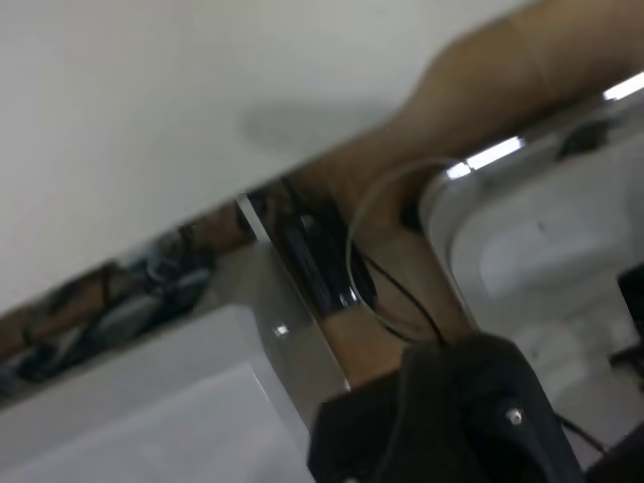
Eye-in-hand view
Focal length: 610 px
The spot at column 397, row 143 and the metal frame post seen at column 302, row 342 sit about 0.43 m from each other.
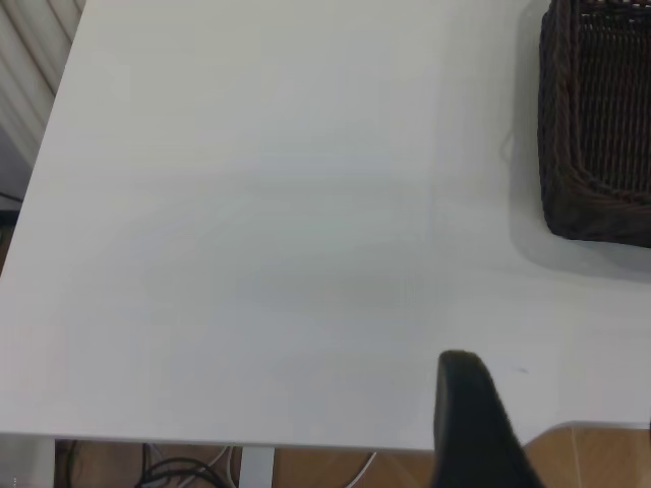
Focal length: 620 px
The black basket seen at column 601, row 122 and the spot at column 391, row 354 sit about 0.29 m from each other.
